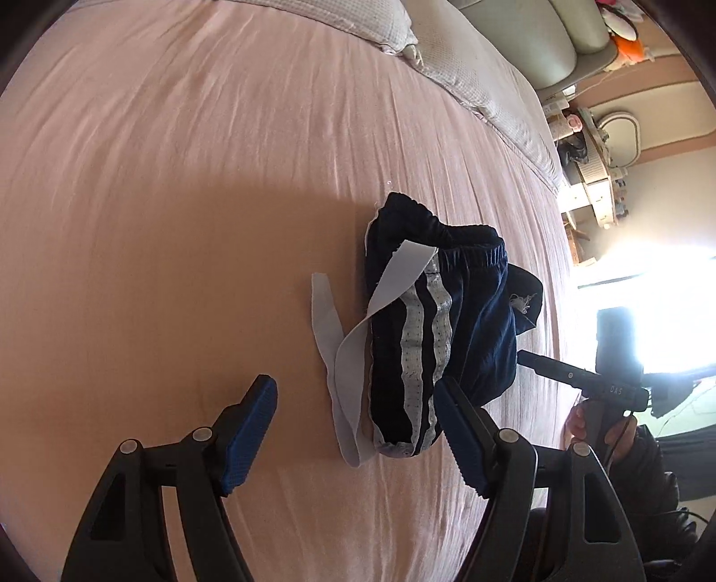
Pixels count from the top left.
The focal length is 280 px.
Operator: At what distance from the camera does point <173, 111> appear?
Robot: 10.7 cm
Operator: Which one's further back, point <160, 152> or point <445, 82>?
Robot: Point <445, 82>
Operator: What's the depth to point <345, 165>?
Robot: 17.3 cm
